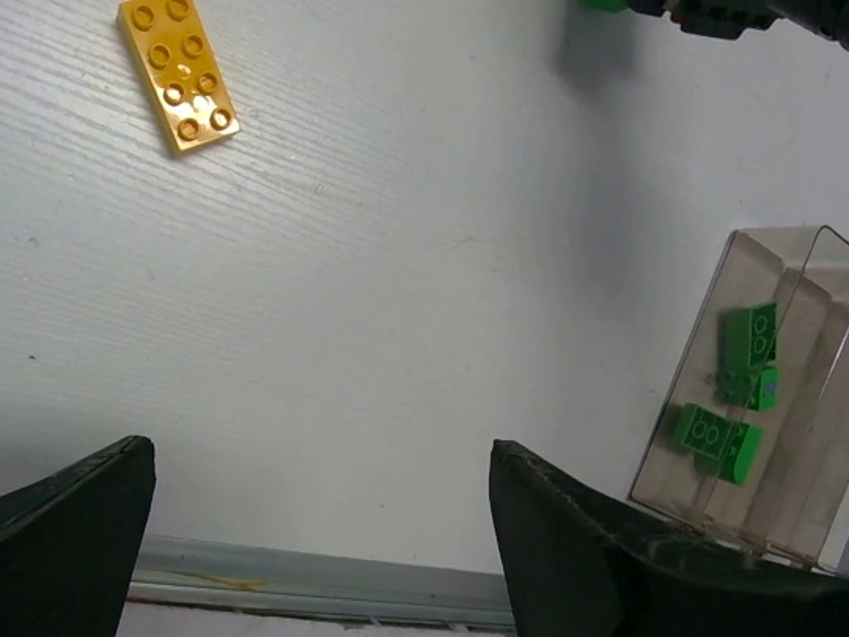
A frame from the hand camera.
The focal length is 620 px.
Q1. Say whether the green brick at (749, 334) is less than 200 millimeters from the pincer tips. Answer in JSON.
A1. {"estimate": false}

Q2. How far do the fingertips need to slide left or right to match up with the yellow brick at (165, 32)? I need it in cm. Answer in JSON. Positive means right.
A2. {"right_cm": -7.3}

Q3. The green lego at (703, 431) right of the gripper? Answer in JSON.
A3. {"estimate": true}

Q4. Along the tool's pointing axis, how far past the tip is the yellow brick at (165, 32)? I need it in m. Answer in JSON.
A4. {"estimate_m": 0.208}

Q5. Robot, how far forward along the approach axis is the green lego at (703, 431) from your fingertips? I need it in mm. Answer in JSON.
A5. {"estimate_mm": 188}

